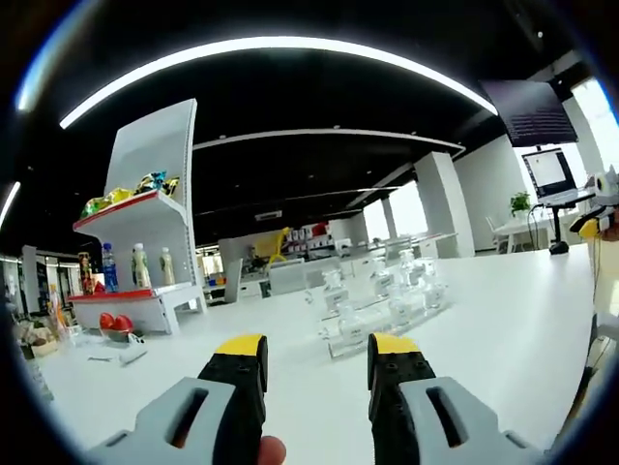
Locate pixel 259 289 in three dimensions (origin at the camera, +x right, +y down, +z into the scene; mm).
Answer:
(-659, 631, 2290)

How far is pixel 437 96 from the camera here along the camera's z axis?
7.288 ft

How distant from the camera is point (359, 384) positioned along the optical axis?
0.745ft

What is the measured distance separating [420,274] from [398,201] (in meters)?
5.505

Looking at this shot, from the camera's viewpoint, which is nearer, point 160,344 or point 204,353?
point 204,353

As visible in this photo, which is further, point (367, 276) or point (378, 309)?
point (367, 276)

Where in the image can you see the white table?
[503,329]

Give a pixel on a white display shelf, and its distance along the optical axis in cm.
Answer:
(145, 242), 78.2 cm

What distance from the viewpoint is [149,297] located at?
0.495 m

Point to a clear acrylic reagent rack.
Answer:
[372,312]

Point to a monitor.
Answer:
[546,170]

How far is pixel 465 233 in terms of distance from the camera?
3634mm

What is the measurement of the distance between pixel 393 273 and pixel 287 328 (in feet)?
1.053

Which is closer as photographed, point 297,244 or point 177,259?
point 177,259

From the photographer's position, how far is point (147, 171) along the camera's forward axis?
85.5 centimetres

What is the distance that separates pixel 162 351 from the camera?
14.61 inches

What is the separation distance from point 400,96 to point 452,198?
8.260ft

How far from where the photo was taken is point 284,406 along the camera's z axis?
0.199 m

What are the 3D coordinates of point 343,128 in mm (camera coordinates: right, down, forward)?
(438, -1666, 2865)

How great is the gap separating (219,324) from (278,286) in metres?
0.533

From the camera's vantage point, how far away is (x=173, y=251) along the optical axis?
0.829m
